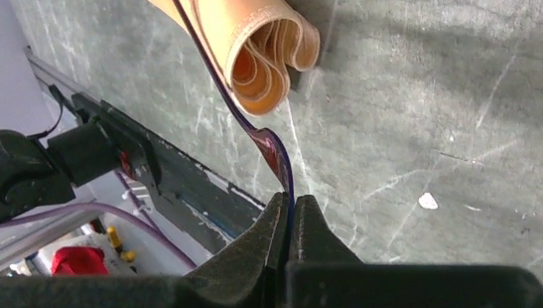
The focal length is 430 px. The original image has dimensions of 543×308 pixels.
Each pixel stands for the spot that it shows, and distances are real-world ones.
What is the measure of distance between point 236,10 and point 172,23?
144mm

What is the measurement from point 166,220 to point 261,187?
0.26 meters

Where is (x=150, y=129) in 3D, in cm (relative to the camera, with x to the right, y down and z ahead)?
(-11.9, -2.4, 44.0)

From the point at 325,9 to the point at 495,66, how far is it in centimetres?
8.0

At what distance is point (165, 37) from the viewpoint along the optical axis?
1.056 feet

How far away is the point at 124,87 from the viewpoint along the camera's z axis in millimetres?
441

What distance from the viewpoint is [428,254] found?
20.9 centimetres

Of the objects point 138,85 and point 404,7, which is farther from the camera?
point 138,85

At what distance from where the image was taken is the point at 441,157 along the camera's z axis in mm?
176

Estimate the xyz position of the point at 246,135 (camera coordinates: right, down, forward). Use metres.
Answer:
(-0.016, -0.013, 0.297)

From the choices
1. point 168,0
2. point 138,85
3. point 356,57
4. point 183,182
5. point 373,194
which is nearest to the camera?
point 356,57

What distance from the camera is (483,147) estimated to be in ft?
0.52

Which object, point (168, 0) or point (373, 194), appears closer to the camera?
point (373, 194)

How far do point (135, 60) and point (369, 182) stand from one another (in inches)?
10.02

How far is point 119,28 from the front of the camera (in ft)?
1.25

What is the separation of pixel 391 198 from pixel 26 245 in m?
0.77

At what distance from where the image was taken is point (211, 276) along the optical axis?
7.8 cm

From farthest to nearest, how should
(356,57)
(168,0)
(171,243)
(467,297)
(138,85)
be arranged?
1. (171,243)
2. (138,85)
3. (168,0)
4. (356,57)
5. (467,297)

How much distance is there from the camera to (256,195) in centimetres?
32.5

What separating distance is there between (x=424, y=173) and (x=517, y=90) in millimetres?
60

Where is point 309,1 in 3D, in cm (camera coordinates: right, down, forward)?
(1.7, -6.9, 19.4)

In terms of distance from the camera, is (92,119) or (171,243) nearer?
(92,119)

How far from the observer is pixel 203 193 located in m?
0.41
